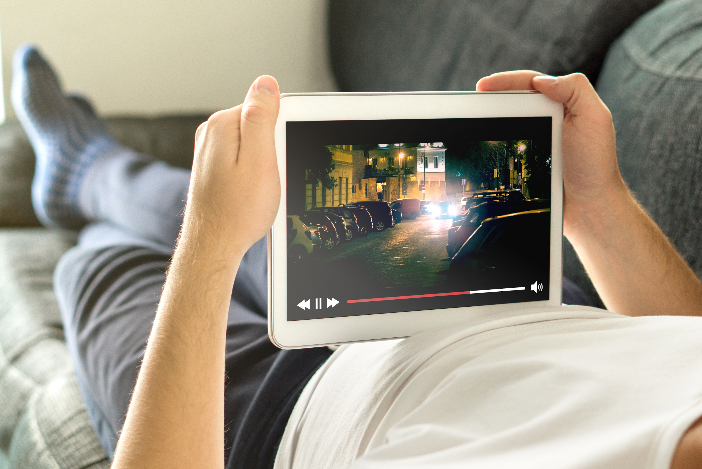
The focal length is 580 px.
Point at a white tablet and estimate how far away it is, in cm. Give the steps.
Position in the image: (411, 213)
Opposite edges: (268, 259), (561, 162)
Size in the image = √((561 − 268)² + (259 − 162)²) = 309 px
Actual size ≈ 24.5 cm
Distance from the camera = focal length × actual size / size in the image = 580 × 24.5 / 309 = 46.0 cm
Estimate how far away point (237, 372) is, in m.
0.560
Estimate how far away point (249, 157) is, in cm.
40.2
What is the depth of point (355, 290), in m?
0.458
